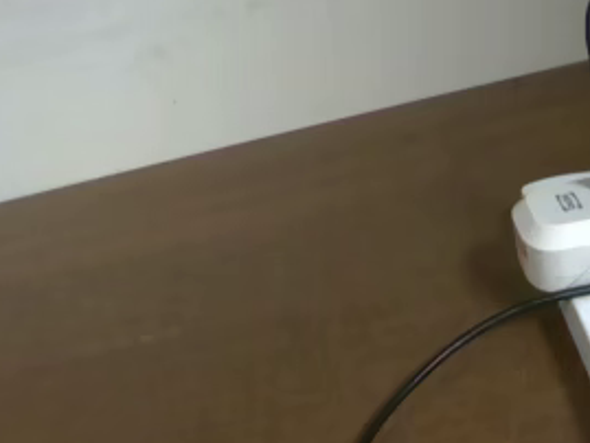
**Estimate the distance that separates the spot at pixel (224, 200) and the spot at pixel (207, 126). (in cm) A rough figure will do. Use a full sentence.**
The actual distance between the spot at pixel (224, 200) and the spot at pixel (207, 126) is close to 10 centimetres.

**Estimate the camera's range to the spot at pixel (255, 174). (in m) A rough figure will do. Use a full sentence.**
The distance between the lens and the spot at pixel (255, 174) is 0.57 metres.

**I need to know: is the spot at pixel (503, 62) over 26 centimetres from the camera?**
yep

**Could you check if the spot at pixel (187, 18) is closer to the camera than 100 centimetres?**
yep

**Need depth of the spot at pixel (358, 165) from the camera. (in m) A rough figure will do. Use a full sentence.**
The spot at pixel (358, 165) lies at roughly 0.54 metres from the camera.

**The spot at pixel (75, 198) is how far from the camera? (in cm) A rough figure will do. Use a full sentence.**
Along the camera's viewing axis, the spot at pixel (75, 198) is 62 centimetres out.

